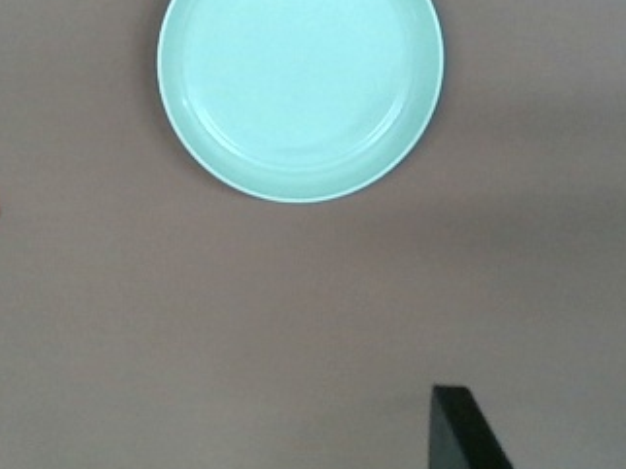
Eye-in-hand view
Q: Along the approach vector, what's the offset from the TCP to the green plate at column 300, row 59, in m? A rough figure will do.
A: 0.39 m or so.
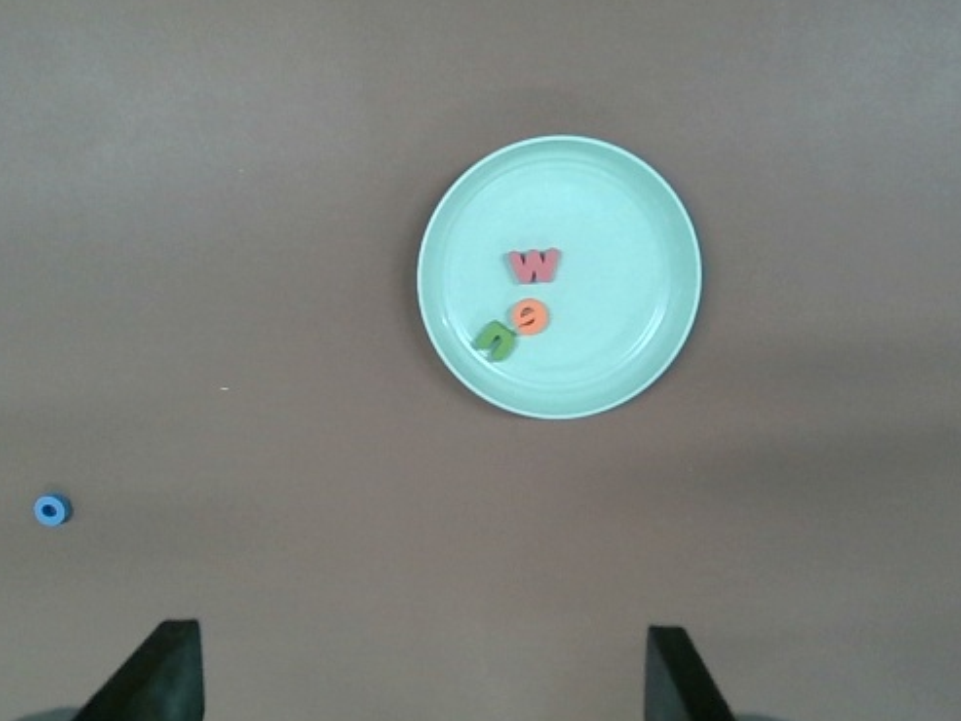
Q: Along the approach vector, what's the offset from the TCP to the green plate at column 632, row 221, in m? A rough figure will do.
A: 0.39 m or so.
